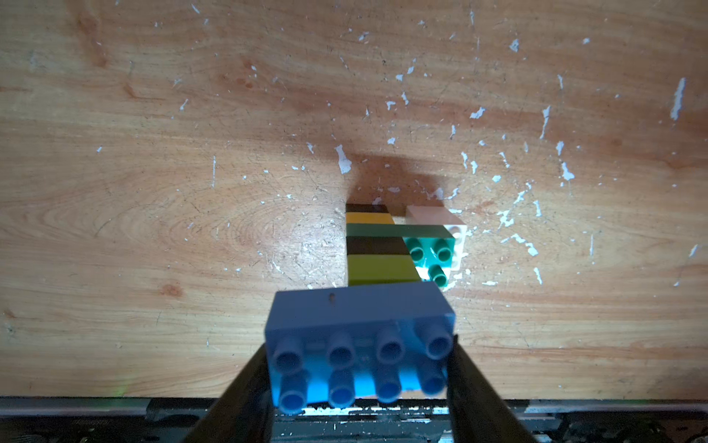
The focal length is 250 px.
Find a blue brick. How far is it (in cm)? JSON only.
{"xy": [355, 342], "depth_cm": 8.1}
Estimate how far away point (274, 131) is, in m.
0.172
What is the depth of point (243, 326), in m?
0.221
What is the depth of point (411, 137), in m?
0.180
